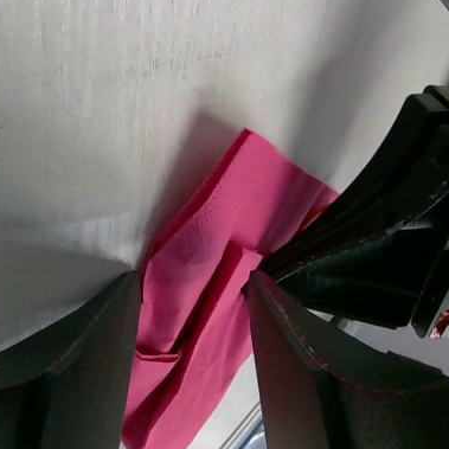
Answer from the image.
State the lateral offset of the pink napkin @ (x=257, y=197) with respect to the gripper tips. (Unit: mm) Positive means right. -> +35
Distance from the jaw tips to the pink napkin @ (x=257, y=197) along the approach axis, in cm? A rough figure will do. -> 5
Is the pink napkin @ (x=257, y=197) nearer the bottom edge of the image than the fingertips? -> no
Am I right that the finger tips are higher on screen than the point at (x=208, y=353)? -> yes
